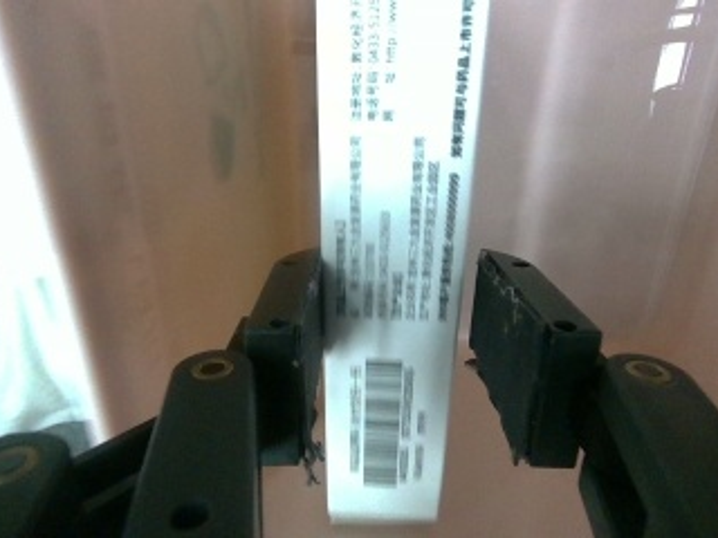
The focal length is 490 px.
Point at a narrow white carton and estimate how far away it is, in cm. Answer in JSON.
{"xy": [400, 52], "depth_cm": 8.4}
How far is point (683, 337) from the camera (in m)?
0.20
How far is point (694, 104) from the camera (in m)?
0.16
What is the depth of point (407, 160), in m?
0.09
